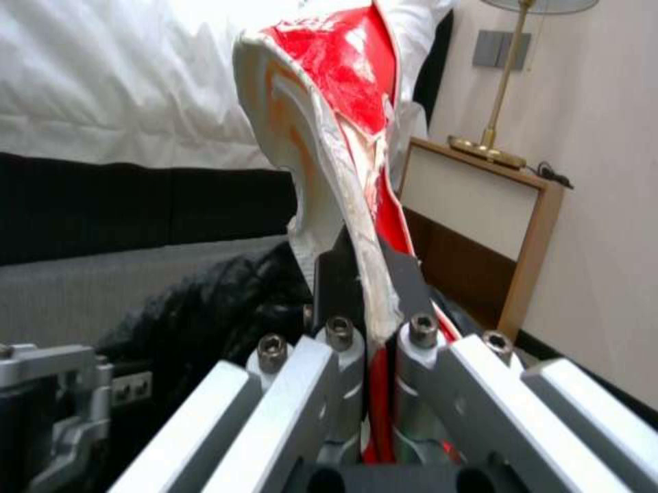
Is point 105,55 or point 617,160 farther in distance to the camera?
point 617,160

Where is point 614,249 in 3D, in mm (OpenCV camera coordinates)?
(841, 5, 982)

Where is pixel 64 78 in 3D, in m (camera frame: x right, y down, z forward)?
(-0.342, -0.163, 0.426)

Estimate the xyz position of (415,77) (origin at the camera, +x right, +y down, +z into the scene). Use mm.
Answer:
(300, -449, 1172)

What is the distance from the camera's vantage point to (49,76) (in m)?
0.415

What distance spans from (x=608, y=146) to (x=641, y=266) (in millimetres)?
275

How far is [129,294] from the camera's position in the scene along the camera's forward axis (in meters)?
0.600

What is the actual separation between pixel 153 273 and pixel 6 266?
198mm

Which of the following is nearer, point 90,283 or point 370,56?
point 370,56

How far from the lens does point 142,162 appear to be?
529 millimetres

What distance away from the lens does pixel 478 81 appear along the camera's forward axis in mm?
1225

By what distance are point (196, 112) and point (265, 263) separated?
0.432 meters

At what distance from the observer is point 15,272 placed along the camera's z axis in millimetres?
487

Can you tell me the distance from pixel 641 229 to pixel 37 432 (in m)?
1.291

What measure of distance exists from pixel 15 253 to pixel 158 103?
26.4 cm

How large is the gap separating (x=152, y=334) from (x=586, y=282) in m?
1.227

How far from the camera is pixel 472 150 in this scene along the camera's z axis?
947 mm

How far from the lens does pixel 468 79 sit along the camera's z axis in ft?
4.096

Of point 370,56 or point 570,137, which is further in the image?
point 570,137

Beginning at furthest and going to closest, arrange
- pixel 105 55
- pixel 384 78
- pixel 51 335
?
pixel 51 335
pixel 105 55
pixel 384 78

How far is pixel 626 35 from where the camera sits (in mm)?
960

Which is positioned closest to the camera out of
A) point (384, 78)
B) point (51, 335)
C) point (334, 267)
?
point (334, 267)

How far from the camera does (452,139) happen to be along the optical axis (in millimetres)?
999
